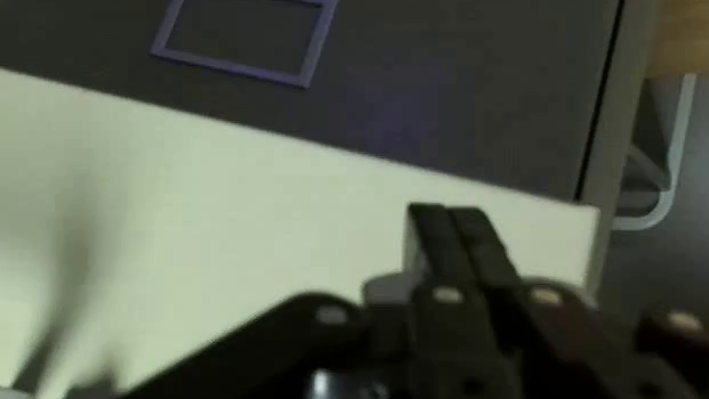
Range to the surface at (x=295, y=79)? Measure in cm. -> 45
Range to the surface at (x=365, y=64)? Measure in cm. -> 45
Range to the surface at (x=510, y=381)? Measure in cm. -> 10
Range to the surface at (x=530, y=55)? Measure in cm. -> 44
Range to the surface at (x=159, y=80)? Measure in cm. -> 47
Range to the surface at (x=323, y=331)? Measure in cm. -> 12
